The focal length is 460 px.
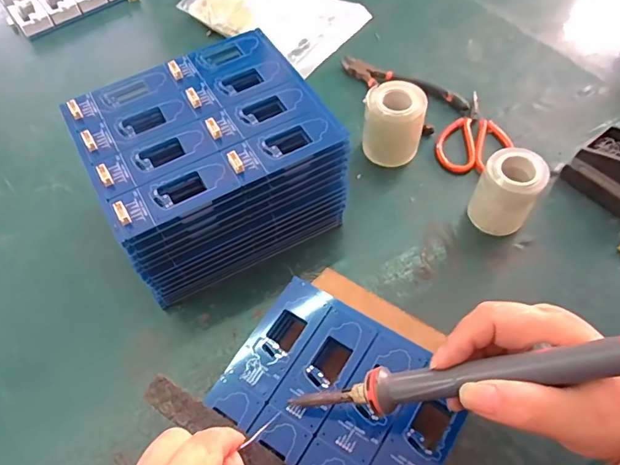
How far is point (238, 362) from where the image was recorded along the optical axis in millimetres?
338

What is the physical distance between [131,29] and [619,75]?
2.024ft

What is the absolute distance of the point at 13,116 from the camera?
0.565 meters

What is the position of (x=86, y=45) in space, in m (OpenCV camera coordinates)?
(-0.304, -0.250, 0.644)

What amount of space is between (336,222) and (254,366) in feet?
0.569

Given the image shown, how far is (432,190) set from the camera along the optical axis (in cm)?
48.2

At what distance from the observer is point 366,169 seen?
0.506 m

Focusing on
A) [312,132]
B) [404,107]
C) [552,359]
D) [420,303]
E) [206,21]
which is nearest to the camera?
[552,359]

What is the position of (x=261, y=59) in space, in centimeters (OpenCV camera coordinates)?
(-4.4, -15.1, 42.3)

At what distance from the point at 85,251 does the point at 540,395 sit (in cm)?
41.2

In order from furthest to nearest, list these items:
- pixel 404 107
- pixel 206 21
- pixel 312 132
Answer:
pixel 206 21 → pixel 404 107 → pixel 312 132

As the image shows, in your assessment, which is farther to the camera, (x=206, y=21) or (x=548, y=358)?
(x=206, y=21)

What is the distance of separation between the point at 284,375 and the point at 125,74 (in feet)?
1.542

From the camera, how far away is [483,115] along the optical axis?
532mm

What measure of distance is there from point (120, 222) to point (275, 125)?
0.142 meters

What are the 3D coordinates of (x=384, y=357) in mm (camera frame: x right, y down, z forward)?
(55, 94, 337)

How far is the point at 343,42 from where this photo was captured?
608mm

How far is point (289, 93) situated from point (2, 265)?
1.069 feet

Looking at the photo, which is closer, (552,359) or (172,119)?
(552,359)

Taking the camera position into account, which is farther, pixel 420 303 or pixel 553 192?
pixel 553 192

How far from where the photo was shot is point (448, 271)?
0.429 meters

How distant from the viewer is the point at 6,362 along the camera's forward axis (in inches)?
15.55

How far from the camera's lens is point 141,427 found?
0.358 meters
